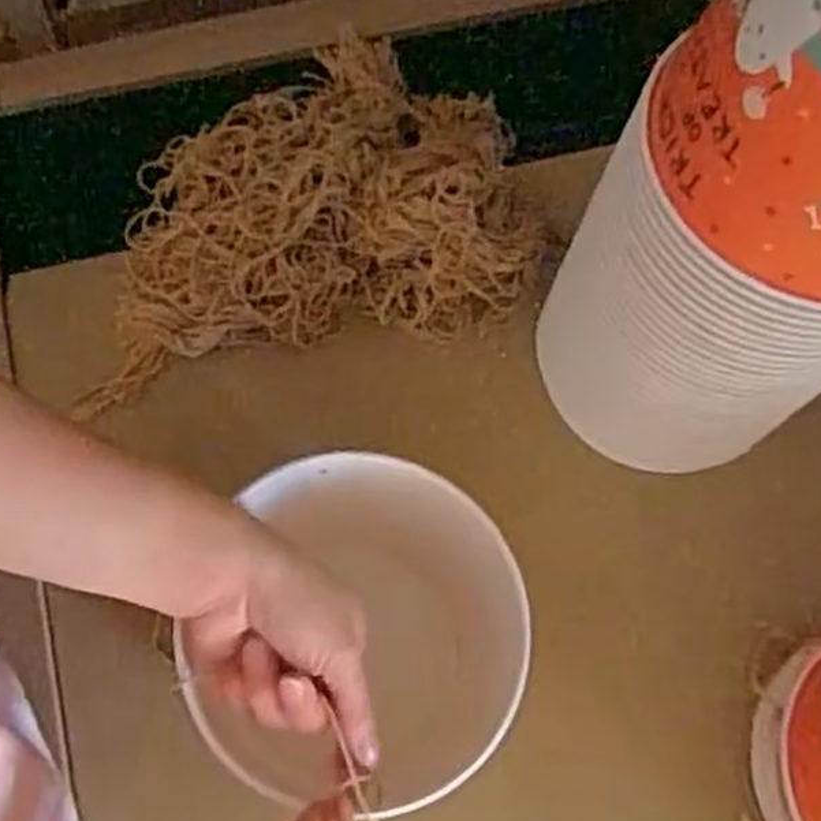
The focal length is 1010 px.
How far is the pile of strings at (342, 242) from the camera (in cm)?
68.9
